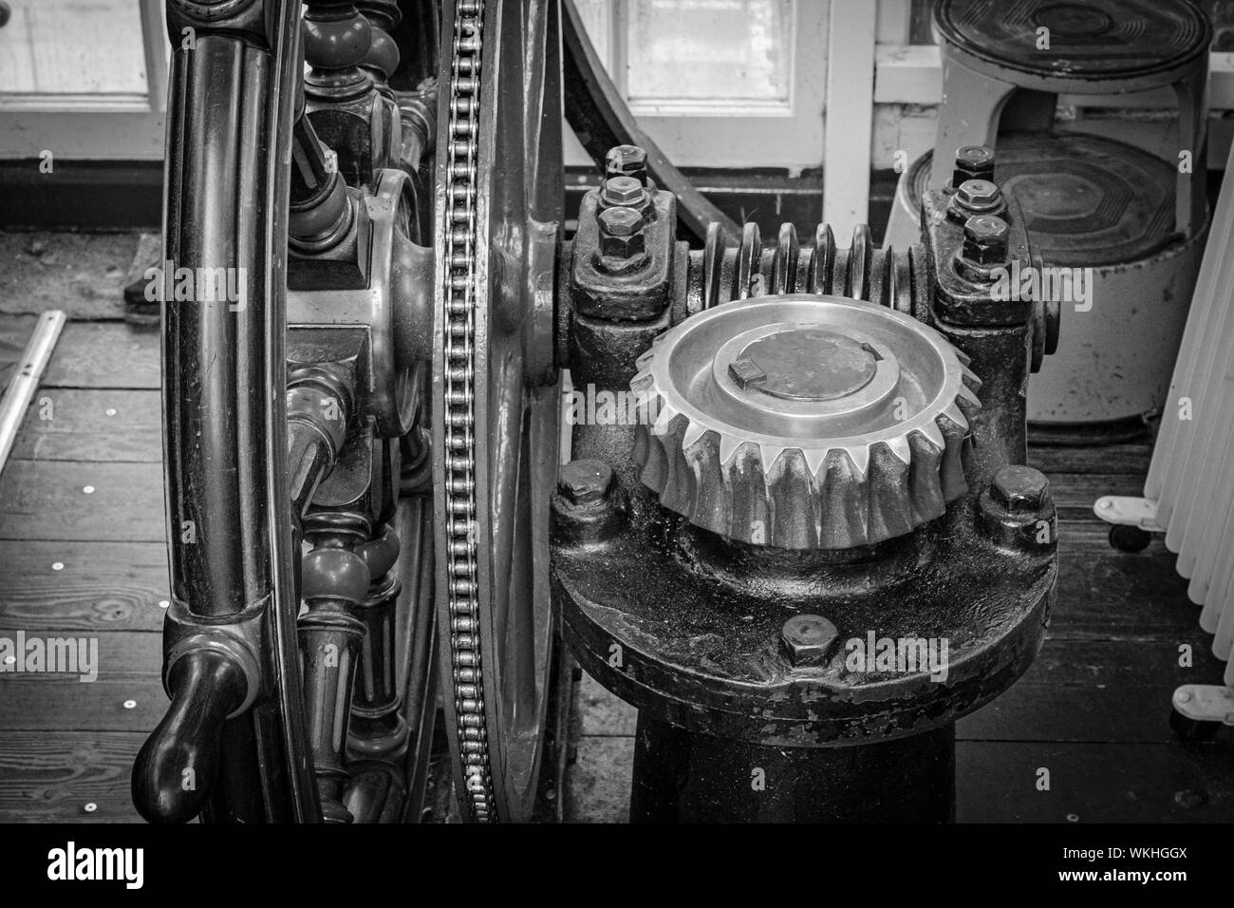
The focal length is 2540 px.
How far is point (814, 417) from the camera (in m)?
2.129
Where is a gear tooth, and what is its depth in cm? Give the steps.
Location: (888, 494)
Opposite edges: (885, 441), (889, 538)
Apparent size = sqrt((889 - 885)**2 + (538 - 441)**2) = 97 px
Actual size ~ 8.0 cm
Depth = focal length * actual size / apparent size = 2540 * 8.0 / 97 = 209.5 cm
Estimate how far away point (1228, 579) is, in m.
2.922
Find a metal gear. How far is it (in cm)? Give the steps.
Location: (803, 420)
Opposite edges: (638, 415), (966, 425)
Apparent size = sqrt((966 - 638)**2 + (425 - 415)**2) = 328 px
Actual size ~ 27.8 cm
Depth = focal length * actual size / apparent size = 2540 * 27.8 / 328 = 215.3 cm
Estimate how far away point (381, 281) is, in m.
2.418
